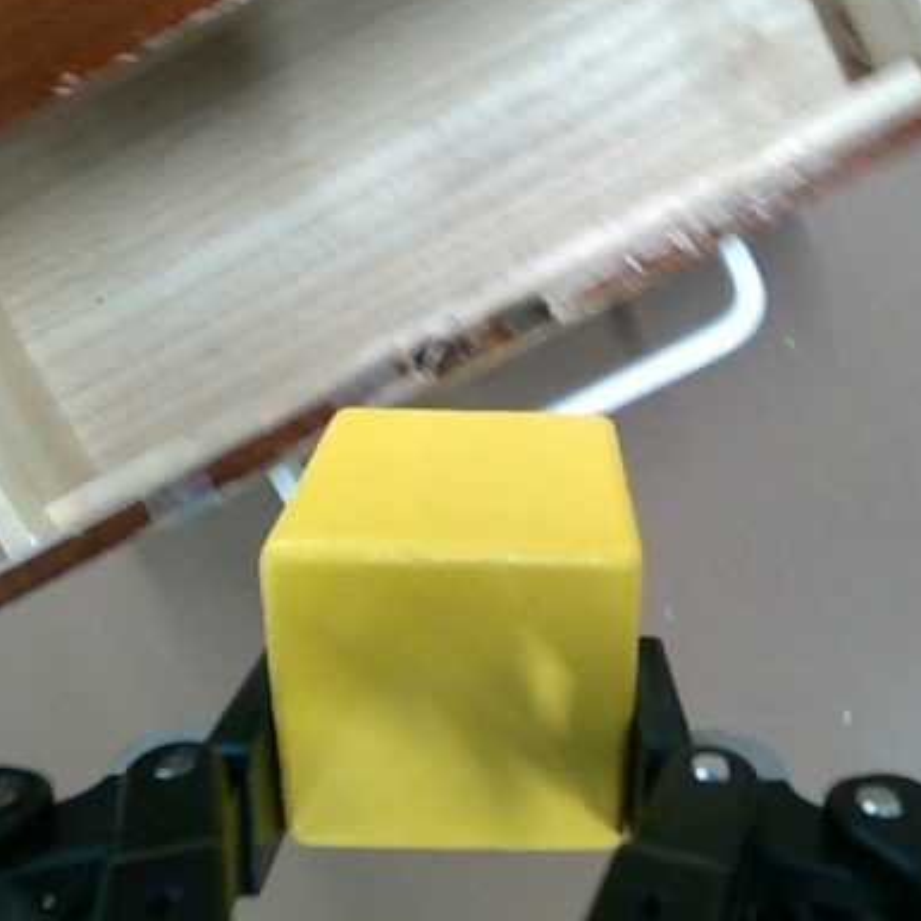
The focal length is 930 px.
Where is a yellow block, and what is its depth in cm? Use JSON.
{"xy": [449, 561], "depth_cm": 12.2}
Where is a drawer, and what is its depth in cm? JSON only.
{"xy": [423, 146], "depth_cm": 30.9}
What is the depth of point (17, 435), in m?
0.295
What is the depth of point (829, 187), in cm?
24.3
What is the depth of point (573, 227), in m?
0.311
